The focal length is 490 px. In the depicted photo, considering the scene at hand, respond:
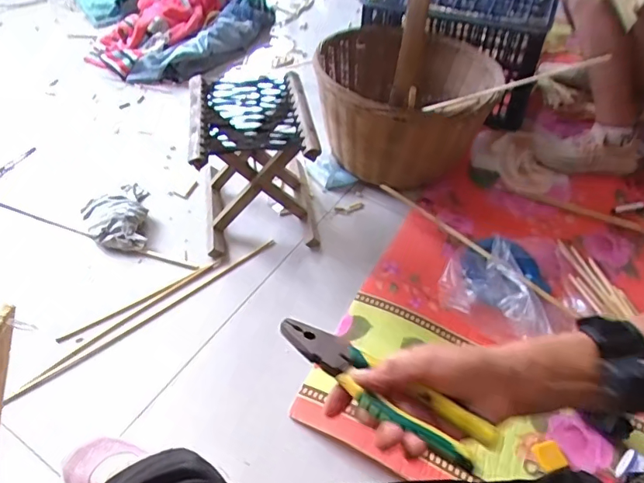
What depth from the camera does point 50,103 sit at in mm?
1267

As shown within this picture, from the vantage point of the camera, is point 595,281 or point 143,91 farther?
point 143,91

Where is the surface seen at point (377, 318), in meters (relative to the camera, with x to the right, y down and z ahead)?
(0.100, 0.138, 0.876)

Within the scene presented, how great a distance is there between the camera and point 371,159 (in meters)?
1.022

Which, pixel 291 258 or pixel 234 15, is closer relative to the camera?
pixel 291 258

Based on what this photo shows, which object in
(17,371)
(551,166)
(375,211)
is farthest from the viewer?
(551,166)

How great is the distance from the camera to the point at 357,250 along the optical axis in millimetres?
1047

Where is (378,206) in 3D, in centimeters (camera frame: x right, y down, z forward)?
(12.3, -7.7, 106.7)

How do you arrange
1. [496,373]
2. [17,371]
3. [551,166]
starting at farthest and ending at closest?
1. [551,166]
2. [17,371]
3. [496,373]

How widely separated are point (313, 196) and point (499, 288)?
1.419 ft

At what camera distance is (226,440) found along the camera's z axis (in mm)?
745

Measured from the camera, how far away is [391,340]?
33.71 inches

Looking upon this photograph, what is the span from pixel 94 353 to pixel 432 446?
0.699 m

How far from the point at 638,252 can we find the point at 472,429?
2.981 ft

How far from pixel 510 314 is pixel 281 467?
45.3cm

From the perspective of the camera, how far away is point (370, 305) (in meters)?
0.898

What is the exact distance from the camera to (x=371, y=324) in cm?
87.1

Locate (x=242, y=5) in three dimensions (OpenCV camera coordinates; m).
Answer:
(-0.224, -0.665, 1.374)

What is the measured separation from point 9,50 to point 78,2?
25.0cm

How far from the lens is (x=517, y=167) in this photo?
4.462 feet

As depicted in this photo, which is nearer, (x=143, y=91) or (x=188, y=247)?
(x=188, y=247)

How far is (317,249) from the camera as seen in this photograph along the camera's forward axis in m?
0.997

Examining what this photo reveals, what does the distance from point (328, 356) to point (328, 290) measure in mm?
604
